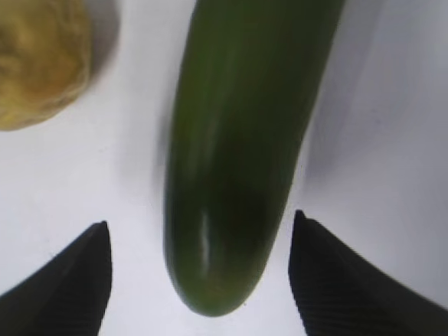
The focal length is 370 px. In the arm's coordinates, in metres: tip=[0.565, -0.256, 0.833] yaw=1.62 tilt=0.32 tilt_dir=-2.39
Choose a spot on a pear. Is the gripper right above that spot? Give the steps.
Pear: pixel (15, 58)
Spot straight below the gripper: (201, 241)
Error right in the image: about -0.055 m
Error up in the image: about 0.058 m
Image right, in the arm's axes = (cos(yaw), sin(yaw)) = (cos(1.62), sin(1.62)) = (-0.049, 0.999)
Image up, in the arm's axes = (-sin(yaw), cos(yaw)) = (-0.999, -0.049)
Move = error right * image right + error up * image up = -0.055 * (-0.049, 0.999) + 0.058 * (-0.999, -0.049) = (-0.055, -0.058) m
New position = tip + move = (0.565, -0.256) + (-0.055, -0.058) = (0.510, -0.314) m
Distance to move = sqrt((-0.055)^2 + (-0.058)^2) = 0.080 m
Lined up (within 0.02 m)? 0.080 >= 0.02, so no
